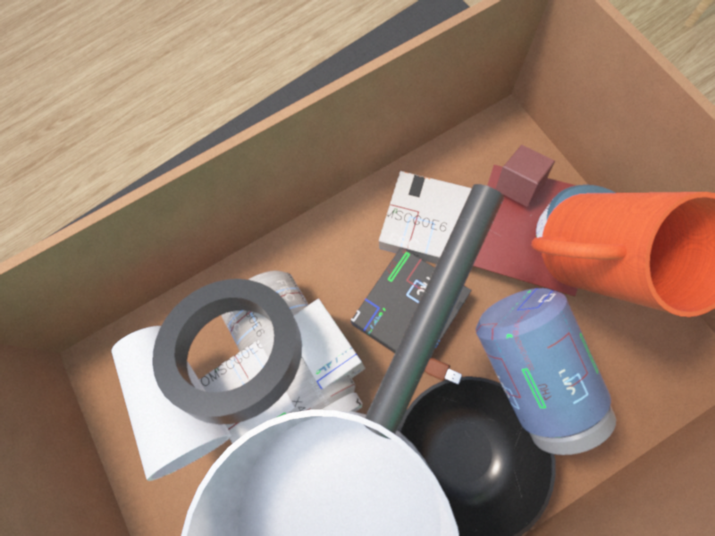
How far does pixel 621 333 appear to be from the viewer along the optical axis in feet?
1.525

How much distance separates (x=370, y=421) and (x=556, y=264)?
0.632 ft

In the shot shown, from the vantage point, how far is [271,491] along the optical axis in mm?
372

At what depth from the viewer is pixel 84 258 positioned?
0.380 meters

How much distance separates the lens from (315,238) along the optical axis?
1.687 feet

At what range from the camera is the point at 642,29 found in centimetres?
159.2

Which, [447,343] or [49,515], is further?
[447,343]

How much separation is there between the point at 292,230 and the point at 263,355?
16.4cm

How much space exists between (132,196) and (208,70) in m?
1.498

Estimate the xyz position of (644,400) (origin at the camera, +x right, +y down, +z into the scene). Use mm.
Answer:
(275, 127, 446)

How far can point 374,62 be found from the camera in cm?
37.5

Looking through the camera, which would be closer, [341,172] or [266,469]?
[266,469]

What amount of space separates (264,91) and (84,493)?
57.20 inches

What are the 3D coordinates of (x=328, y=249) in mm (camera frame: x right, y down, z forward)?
(-32, -20, 509)

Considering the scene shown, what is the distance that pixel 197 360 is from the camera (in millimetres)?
483

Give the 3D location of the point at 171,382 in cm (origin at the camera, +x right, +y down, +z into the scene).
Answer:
(-13.5, 8.3, 33.7)

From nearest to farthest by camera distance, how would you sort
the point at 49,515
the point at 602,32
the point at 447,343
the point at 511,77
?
1. the point at 49,515
2. the point at 602,32
3. the point at 447,343
4. the point at 511,77

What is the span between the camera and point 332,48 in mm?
1649

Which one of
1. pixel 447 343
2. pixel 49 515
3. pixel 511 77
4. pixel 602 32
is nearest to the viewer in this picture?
pixel 49 515

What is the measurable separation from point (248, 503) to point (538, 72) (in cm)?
49.4

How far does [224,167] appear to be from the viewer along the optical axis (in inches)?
14.85

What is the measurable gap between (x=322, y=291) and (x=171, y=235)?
0.528 feet

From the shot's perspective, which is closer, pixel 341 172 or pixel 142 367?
pixel 142 367
